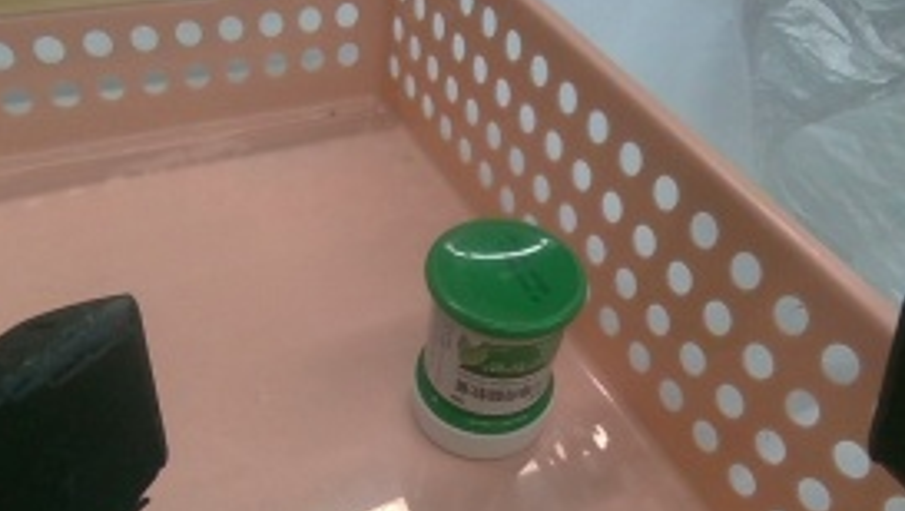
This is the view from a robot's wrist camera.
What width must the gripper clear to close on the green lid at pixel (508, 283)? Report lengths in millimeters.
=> 38
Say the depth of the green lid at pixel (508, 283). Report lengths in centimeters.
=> 17.2
